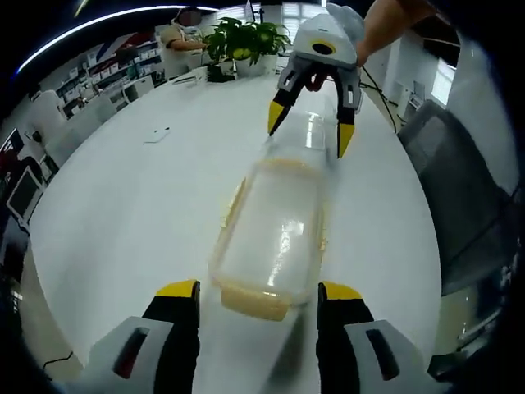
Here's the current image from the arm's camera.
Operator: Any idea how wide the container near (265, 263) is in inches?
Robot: 4.5 inches
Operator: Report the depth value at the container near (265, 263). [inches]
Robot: 6.7 inches
